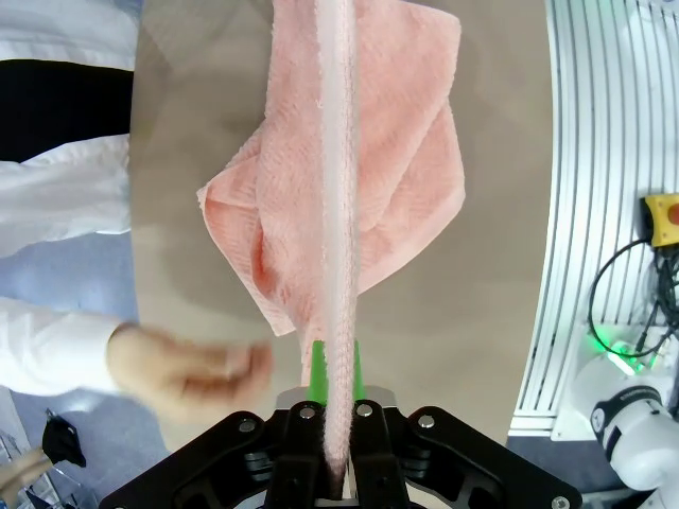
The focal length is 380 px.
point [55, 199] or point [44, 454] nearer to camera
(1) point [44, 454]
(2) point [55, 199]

(2)

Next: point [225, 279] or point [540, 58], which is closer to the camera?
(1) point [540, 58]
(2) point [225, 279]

(1)

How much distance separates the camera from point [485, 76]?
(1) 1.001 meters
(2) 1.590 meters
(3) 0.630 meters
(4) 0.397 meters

(4)

